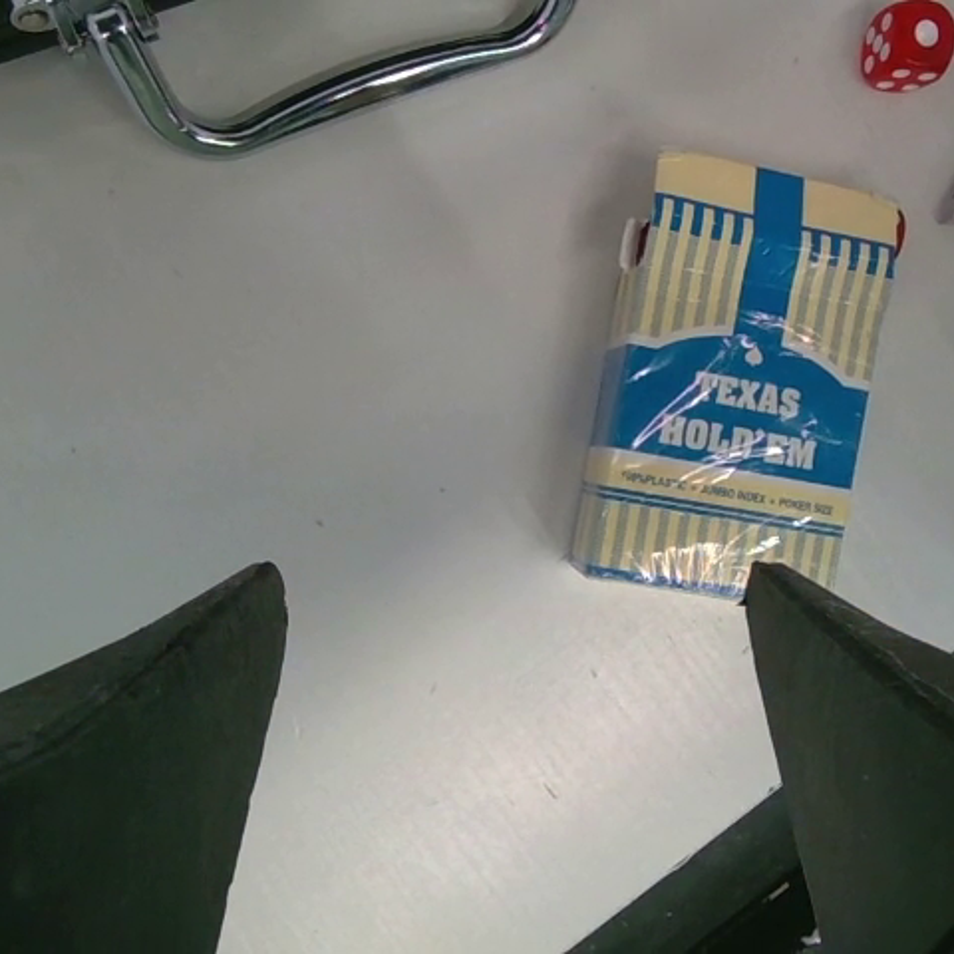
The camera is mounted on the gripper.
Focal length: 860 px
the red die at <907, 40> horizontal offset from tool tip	10.1 cm to the right.
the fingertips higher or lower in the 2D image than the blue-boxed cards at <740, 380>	Lower.
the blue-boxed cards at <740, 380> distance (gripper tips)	9.3 cm.
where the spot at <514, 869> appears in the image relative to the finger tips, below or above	Below.
